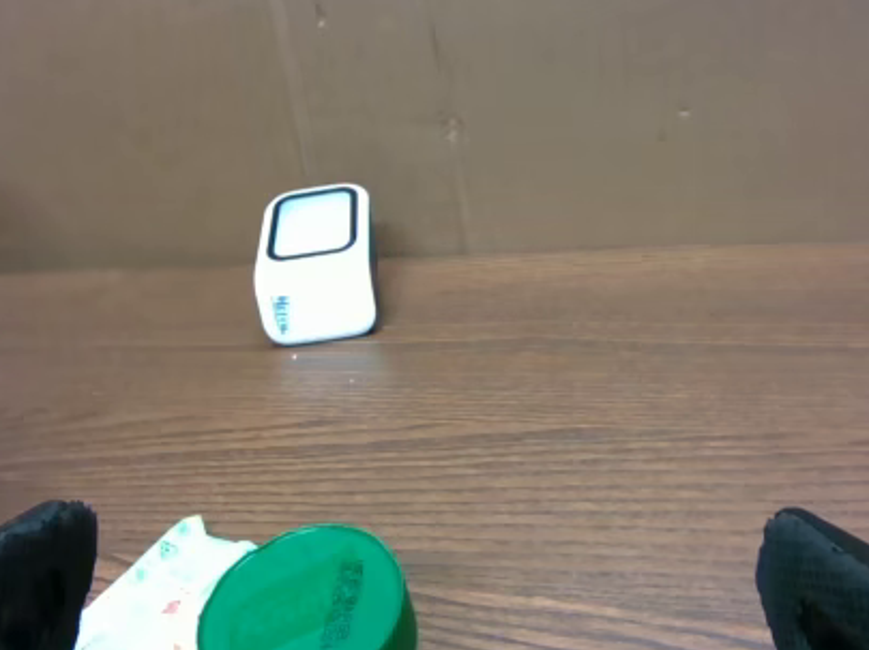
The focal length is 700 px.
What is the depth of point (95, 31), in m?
0.666
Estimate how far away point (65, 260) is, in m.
0.812
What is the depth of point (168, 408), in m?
0.489
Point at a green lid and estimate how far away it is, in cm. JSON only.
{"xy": [310, 606], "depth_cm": 21.4}
